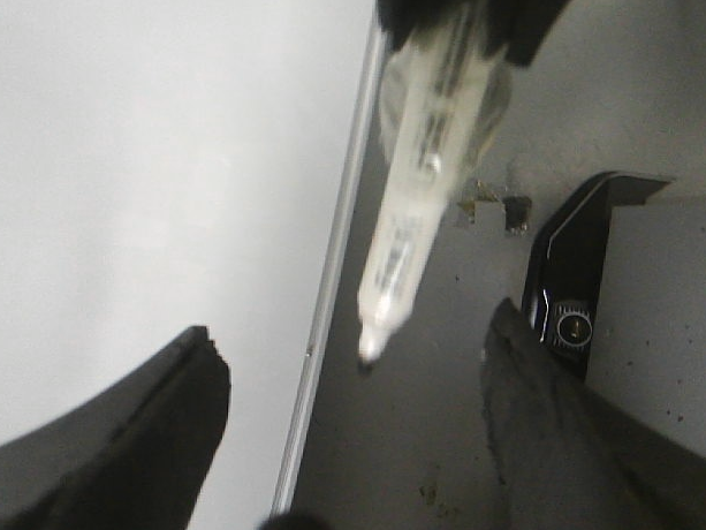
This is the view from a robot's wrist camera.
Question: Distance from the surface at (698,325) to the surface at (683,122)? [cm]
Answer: 56.4 centimetres

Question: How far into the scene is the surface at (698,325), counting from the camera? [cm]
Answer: 58.9 centimetres

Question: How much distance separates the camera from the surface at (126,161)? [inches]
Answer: 11.9 inches

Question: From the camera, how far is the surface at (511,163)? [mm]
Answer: 1050 millimetres

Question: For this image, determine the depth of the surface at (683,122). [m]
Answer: 0.997 metres

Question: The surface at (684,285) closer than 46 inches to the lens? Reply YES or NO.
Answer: YES

